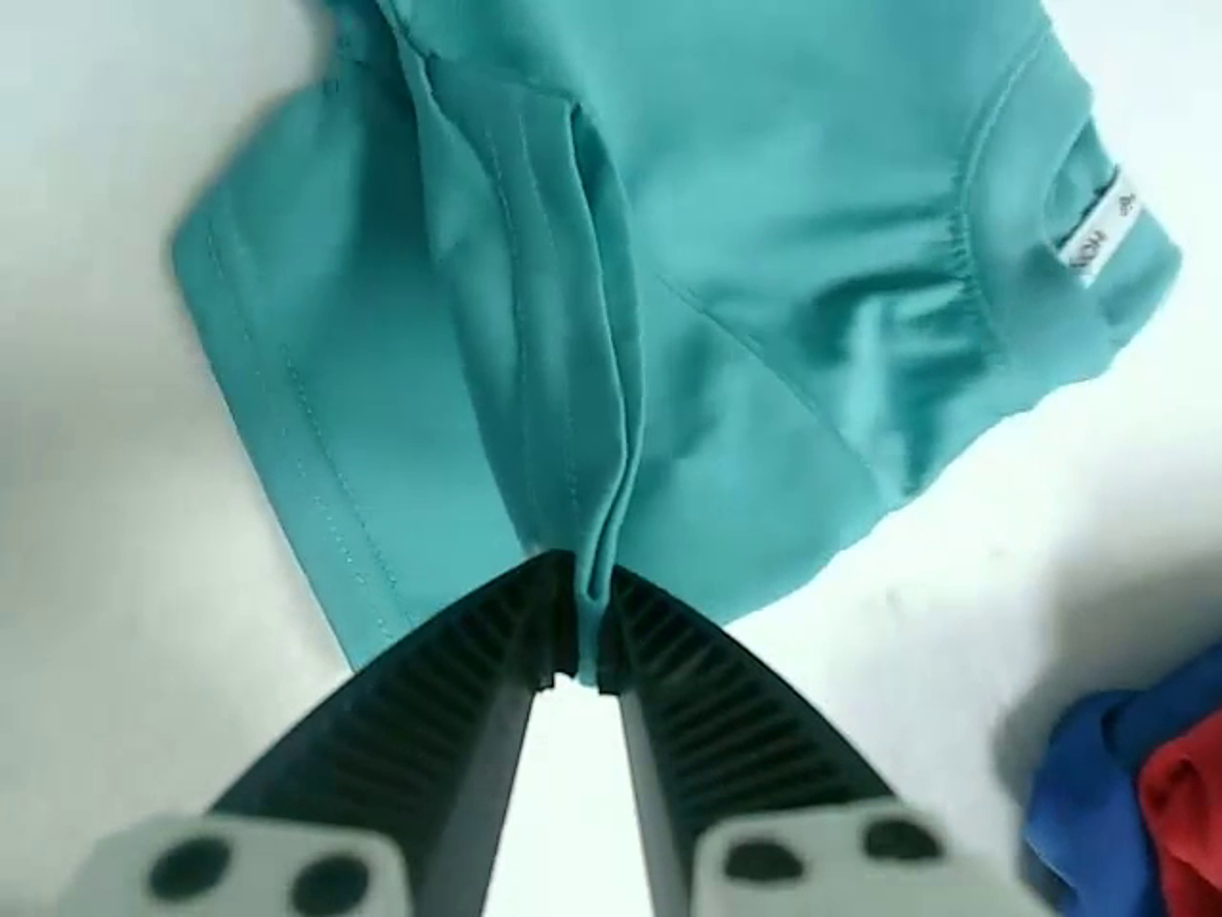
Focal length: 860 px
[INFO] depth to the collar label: 20.3 cm
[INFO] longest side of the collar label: 2.4 cm
